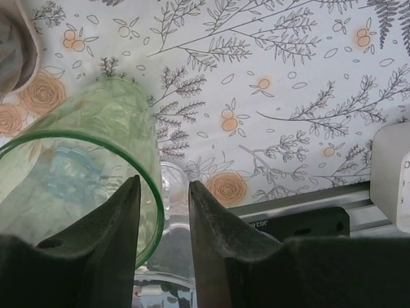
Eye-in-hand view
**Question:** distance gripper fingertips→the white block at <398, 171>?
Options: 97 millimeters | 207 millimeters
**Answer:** 207 millimeters

